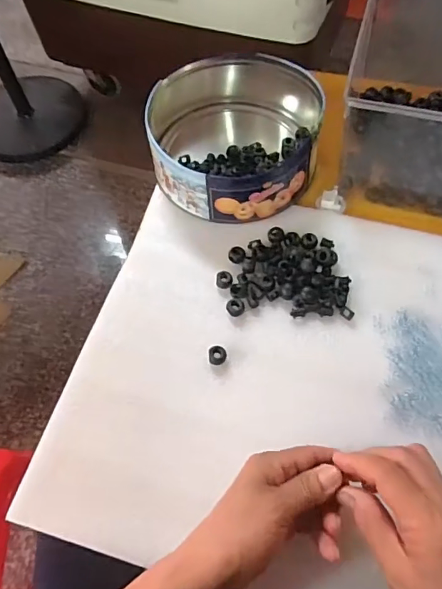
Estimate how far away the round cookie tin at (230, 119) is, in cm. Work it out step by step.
Edge pixels: (144, 124), (322, 124)
Actual span ≈ 19.7 cm
Span in the image = 322 - 144 = 178 px
Focal length ≈ 470 px
Distance = focal length × actual span / span in the image = 470 × 19.7 / 178 = 52.0 cm
